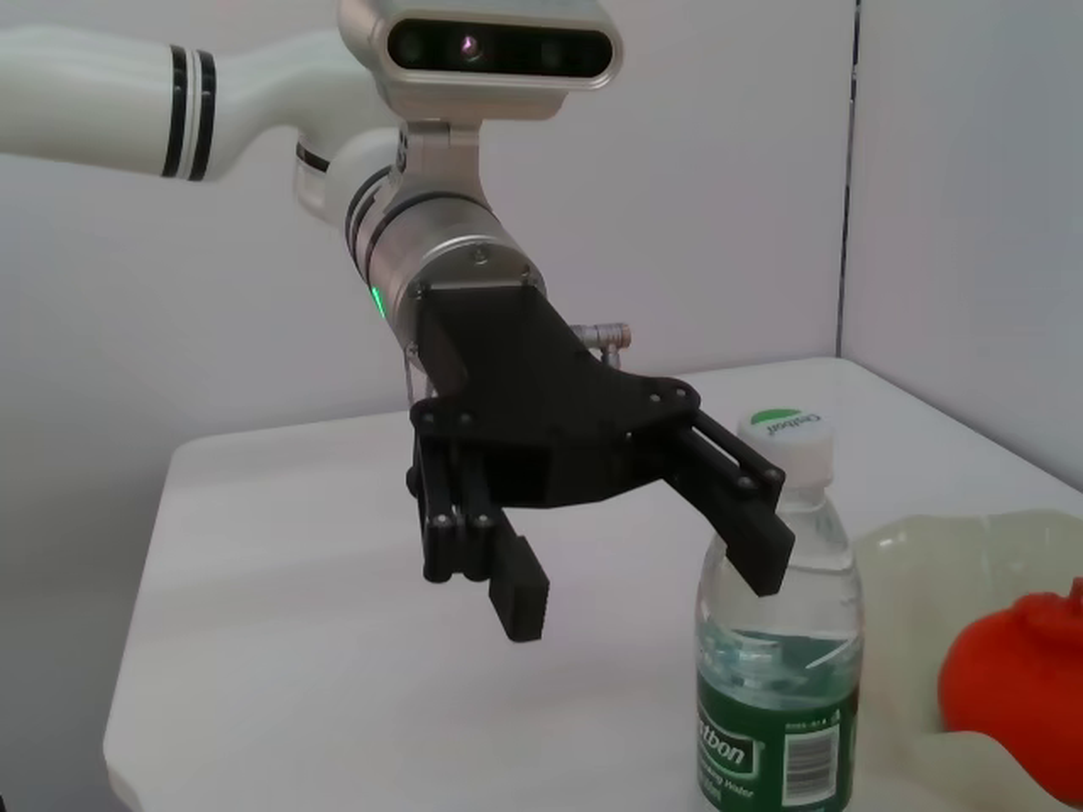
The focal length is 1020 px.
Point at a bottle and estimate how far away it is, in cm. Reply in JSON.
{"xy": [779, 660], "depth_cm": 35.7}
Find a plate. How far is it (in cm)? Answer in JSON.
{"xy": [948, 550], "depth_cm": 52.7}
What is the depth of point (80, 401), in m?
0.829
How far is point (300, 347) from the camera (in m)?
0.857
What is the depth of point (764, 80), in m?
0.857
